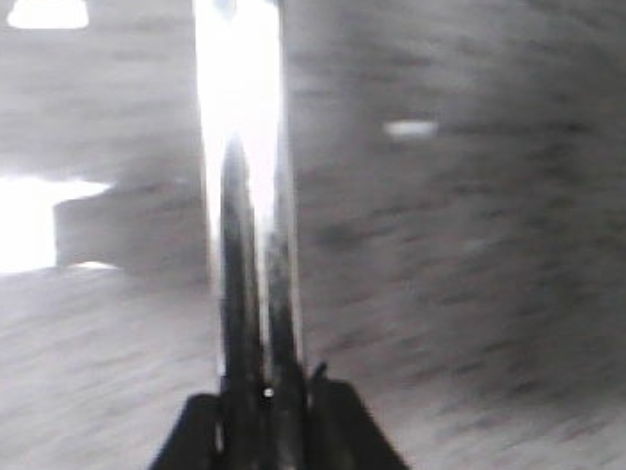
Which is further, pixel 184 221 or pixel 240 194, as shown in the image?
pixel 184 221

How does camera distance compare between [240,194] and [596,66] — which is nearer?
[240,194]

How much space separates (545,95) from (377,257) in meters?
0.04

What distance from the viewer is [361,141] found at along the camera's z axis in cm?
14.6

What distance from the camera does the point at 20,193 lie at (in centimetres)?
14.8

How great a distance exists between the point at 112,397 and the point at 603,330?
87 mm

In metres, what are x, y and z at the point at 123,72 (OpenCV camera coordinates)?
(-0.031, -0.027, 0.142)

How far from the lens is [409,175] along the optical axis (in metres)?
0.15

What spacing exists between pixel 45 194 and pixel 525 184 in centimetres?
8.1

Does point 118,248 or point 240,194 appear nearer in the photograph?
point 240,194

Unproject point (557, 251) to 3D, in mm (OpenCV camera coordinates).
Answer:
(41, 3, 151)

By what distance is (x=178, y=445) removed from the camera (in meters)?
0.10

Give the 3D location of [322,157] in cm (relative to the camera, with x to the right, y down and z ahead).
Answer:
(0.2, -1.3, 14.7)

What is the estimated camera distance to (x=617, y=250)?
151 millimetres

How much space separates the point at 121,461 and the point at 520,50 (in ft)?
0.33

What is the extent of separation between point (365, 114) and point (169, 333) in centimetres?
5.2

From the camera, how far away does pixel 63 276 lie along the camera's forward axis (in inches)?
5.99

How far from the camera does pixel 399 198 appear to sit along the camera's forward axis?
148 mm

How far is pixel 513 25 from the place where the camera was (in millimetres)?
140

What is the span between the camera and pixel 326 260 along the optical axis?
15.2cm

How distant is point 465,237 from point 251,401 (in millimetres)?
58
